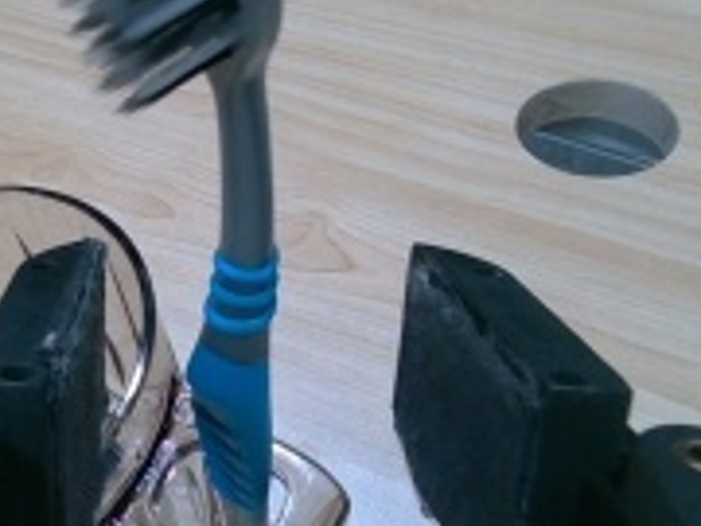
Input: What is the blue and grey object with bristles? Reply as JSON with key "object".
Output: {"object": "toothbrush"}
Input: I want to know how far the spot at (508, 130) is from the toothbrush at (239, 403). I need it in cm. Just the number.
Output: 21.9
Input: I want to know how far the spot at (290, 372) is from the camera. I need it in cm. Just the number.
Output: 24.5
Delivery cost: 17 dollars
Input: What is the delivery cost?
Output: 17 dollars
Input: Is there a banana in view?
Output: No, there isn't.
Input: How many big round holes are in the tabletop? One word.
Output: One
Input: In this picture, how far from the camera is the toothbrush at (239, 403) in cm? Just the number.
Output: 10.8
Input: how much further back is the spot at (83, 64) compared to the spot at (488, 212)
I need it in cm. Just the number.
Output: 7.3
